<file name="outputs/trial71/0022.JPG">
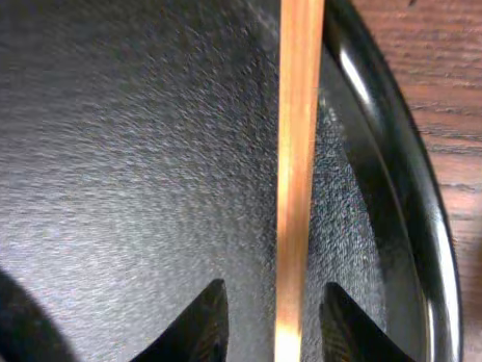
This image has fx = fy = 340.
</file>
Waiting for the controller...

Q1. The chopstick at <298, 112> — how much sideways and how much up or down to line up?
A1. right 6 mm / up 52 mm

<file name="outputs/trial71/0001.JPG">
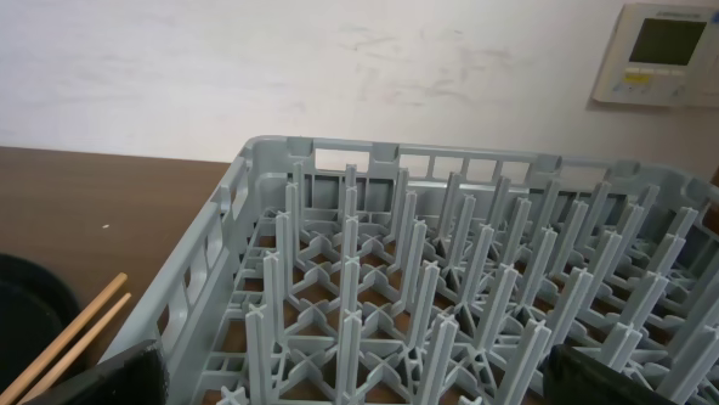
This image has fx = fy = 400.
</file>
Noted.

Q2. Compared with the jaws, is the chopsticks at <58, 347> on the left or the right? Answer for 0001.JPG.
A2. left

